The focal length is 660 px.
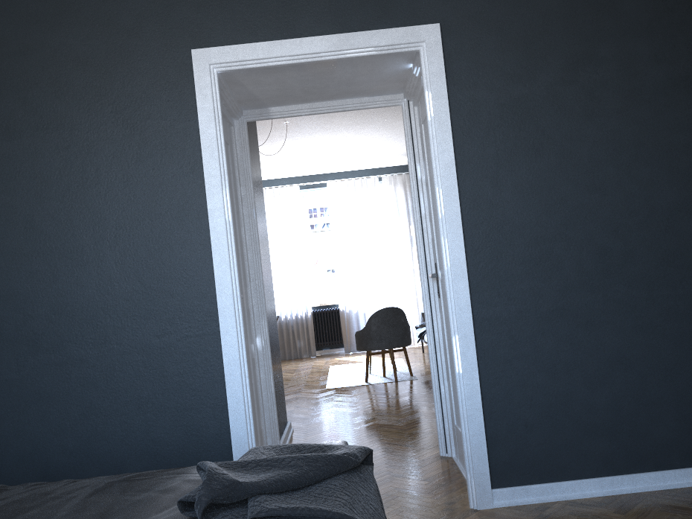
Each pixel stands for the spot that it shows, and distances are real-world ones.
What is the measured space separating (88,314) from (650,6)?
9.95 feet

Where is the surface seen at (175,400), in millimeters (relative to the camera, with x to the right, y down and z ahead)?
(-797, 659, 3081)

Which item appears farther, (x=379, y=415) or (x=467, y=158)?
(x=379, y=415)

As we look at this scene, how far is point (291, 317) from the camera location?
10.6 metres

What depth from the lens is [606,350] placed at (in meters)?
3.09

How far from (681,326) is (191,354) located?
2.31 m

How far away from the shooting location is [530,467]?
10.1 feet

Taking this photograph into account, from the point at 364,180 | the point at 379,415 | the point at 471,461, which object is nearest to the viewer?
the point at 471,461

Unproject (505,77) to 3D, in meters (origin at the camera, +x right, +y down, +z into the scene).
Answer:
(0.76, -0.86, 3.14)

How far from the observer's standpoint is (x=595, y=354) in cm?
309

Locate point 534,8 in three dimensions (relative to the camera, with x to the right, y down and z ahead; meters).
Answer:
(0.90, -1.19, 3.15)

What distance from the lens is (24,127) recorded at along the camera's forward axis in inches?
123

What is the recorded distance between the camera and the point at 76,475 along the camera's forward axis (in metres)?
3.07

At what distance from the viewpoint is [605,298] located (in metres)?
3.10

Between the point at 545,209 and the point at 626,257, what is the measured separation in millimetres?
442

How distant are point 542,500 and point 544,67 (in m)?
2.03

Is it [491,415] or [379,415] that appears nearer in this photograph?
[491,415]

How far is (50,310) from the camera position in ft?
10.2

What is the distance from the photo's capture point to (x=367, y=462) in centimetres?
196

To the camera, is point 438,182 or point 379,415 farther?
point 379,415

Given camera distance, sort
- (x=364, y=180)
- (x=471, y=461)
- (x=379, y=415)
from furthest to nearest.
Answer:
(x=364, y=180) > (x=379, y=415) > (x=471, y=461)

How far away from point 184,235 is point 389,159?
25.2 ft

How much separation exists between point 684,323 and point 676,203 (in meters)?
0.57
